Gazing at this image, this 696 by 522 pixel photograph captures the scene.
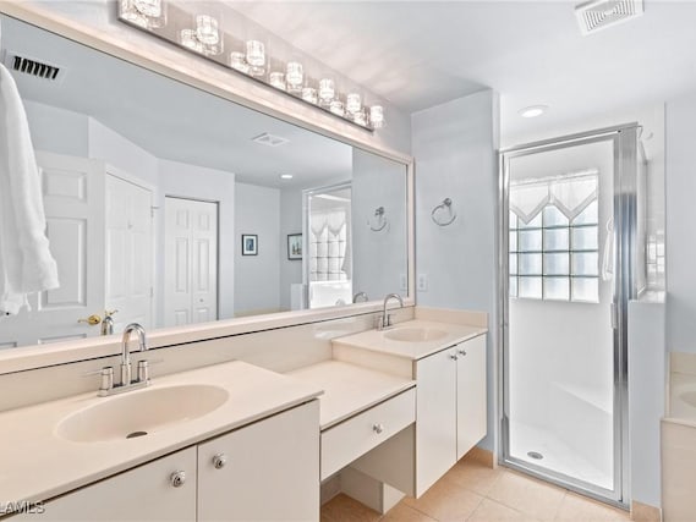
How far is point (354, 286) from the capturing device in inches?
86.7

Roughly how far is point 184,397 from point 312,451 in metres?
0.46

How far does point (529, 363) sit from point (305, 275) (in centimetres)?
184

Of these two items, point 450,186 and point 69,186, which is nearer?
point 69,186

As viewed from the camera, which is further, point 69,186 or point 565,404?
point 565,404

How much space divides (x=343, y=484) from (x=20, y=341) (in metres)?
1.65

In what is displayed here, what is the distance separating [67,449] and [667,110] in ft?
11.6

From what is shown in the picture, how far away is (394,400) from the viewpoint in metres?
1.43

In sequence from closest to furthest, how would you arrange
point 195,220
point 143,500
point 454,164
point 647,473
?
1. point 143,500
2. point 195,220
3. point 647,473
4. point 454,164

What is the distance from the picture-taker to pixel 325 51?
1792 mm

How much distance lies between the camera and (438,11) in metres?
1.50

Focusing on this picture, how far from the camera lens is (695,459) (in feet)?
5.34

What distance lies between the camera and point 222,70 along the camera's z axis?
145 centimetres

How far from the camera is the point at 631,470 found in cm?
176

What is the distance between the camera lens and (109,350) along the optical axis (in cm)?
112

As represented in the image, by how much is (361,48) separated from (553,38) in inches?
36.6

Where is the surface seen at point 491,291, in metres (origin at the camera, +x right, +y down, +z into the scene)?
(0.91, 0.19, 2.18)

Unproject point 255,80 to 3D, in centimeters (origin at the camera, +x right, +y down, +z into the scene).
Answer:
(-42, -81, 156)

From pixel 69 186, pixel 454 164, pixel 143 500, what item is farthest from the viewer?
pixel 454 164

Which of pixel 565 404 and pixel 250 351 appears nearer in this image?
pixel 250 351

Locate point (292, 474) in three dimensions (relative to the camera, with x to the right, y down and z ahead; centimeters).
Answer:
(-16, 62, 100)

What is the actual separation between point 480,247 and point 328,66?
1.41m

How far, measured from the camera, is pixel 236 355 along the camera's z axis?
1.46 m
